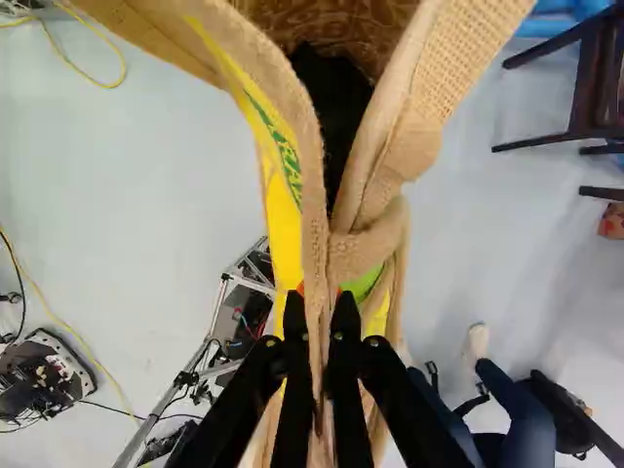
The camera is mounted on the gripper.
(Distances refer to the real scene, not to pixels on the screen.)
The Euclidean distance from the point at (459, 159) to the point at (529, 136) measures 13.1 inches.
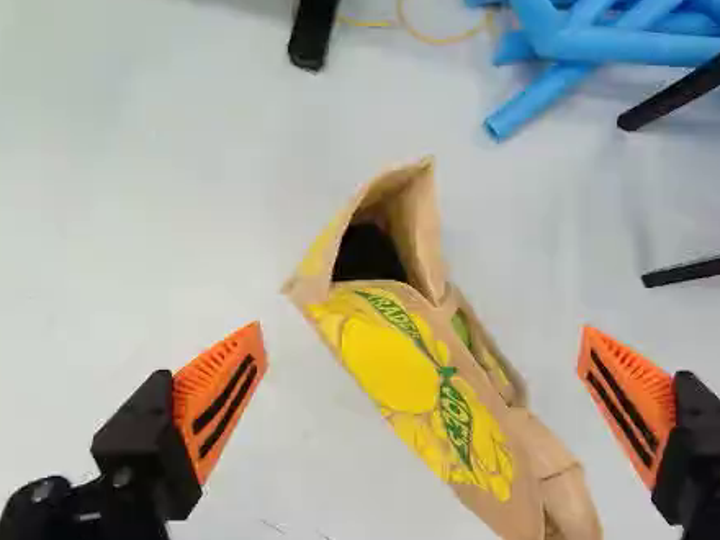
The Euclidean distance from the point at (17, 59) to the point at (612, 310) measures 47.7 inches.
